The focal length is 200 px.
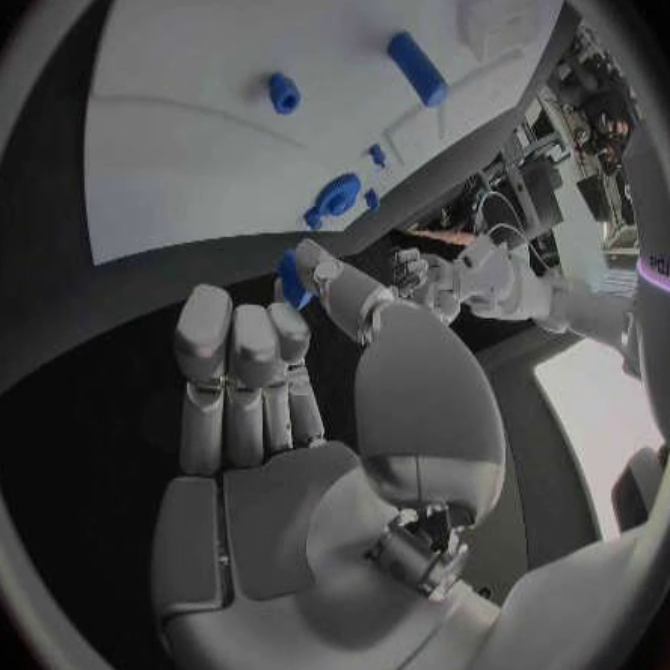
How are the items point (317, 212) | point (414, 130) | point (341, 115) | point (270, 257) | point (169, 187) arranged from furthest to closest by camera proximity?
1. point (270, 257)
2. point (317, 212)
3. point (414, 130)
4. point (341, 115)
5. point (169, 187)

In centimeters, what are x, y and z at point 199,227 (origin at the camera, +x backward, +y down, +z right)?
(-14.2, -7.4, -11.6)

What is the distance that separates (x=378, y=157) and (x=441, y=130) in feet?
0.36

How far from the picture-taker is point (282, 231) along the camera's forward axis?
25.7 cm

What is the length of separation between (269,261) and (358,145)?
9.36 inches

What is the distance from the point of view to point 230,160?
105mm

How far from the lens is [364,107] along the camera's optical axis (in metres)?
0.12

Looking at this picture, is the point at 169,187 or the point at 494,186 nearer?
the point at 169,187

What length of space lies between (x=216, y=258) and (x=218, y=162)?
5.38 inches

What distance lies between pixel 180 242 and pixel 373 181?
25.4 centimetres

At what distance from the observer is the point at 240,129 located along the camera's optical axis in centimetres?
8.8

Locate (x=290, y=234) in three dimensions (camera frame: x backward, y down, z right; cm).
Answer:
(-29.2, -12.4, -6.8)

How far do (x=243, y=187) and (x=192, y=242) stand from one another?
0.229 ft

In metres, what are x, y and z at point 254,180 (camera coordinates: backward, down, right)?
(-0.137, -0.099, -0.064)

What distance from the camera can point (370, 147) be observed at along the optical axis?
0.579 feet

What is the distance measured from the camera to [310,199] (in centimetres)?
21.9

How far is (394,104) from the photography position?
128 millimetres

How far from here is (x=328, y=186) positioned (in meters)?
0.21

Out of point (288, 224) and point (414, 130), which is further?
point (288, 224)

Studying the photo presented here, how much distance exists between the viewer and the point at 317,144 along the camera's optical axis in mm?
138

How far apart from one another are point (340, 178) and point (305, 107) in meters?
0.11

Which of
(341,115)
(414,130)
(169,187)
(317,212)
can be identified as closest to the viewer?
(169,187)
